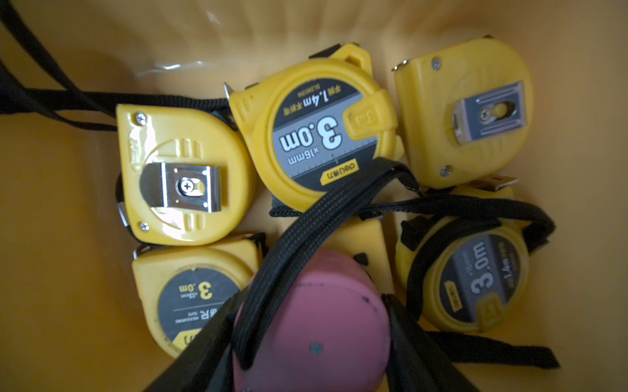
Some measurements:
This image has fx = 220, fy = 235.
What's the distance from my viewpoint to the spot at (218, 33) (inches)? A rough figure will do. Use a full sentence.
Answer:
The range from the camera to the spot at (218, 33) is 4 in.
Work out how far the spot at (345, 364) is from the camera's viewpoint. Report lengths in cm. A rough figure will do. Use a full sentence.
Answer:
From the lens, the spot at (345, 364) is about 8 cm away.
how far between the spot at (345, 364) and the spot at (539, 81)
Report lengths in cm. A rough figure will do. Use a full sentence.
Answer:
Measured point to point, the spot at (345, 364) and the spot at (539, 81) are 14 cm apart.
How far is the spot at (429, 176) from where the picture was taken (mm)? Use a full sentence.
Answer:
From where the picture was taken, the spot at (429, 176) is about 103 mm away.
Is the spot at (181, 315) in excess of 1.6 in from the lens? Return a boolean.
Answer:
True
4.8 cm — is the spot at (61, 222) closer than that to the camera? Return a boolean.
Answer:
False
